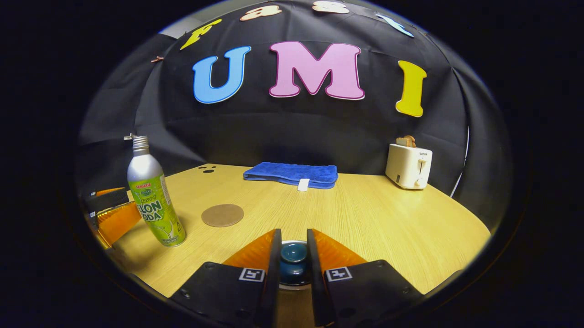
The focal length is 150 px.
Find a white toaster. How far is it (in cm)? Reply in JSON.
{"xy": [408, 158], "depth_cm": 41.6}
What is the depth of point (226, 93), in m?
0.531
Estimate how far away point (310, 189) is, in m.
0.495
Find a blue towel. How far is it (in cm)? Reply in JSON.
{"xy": [286, 173], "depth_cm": 60.0}
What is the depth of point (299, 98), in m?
0.534
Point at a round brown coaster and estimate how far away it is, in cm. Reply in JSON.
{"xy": [221, 215], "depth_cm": 29.1}
